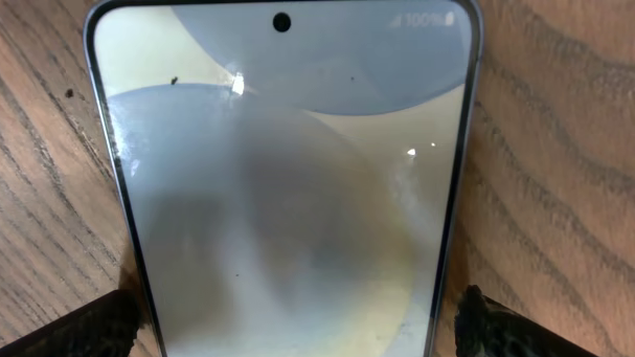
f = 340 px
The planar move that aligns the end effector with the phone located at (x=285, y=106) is 0.2 centimetres left and 5.6 centimetres up.
